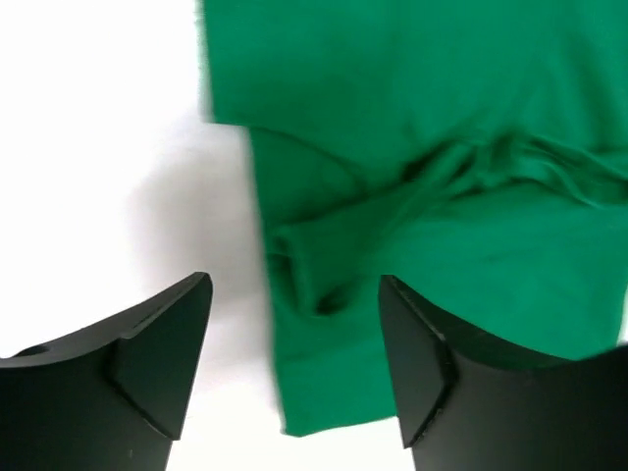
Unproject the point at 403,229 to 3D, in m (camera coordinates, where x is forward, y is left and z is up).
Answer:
(0.204, -0.051, 0.005)

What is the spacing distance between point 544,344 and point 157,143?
0.273m

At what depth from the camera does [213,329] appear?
0.220 metres

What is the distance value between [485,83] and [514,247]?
0.323 feet

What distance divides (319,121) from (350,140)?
18 mm

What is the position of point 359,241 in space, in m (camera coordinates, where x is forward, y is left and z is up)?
(0.199, -0.027, -0.001)

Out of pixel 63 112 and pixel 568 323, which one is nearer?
pixel 63 112

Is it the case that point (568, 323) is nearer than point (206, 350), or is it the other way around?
point (206, 350)

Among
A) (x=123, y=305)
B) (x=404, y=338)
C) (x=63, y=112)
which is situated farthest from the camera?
(x=123, y=305)

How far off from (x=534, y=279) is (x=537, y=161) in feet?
0.275

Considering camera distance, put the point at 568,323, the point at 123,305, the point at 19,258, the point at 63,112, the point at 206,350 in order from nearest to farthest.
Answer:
the point at 63,112 < the point at 19,258 < the point at 123,305 < the point at 206,350 < the point at 568,323

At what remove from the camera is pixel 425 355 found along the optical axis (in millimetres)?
91

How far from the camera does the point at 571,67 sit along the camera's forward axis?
7.20 inches

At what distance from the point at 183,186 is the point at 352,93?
0.288ft

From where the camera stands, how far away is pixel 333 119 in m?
0.173

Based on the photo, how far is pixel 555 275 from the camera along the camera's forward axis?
247 millimetres

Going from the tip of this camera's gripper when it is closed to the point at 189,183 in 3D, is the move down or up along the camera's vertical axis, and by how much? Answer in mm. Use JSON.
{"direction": "up", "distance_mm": 43}

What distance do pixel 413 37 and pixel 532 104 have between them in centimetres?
7.2

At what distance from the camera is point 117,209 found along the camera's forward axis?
17.9cm

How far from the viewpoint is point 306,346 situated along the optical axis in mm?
226

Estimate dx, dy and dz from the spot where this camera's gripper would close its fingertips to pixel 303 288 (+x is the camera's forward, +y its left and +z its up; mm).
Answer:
(49, -4, -9)

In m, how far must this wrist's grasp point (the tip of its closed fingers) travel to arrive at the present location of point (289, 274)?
0.056

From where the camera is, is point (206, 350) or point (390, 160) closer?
point (390, 160)

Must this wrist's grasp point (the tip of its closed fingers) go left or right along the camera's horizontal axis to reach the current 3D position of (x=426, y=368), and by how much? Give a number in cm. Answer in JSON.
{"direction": "right", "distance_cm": 3.3}

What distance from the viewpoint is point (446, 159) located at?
191 millimetres

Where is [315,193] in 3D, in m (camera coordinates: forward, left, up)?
(0.191, -0.004, 0.022)

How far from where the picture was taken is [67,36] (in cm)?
14.5
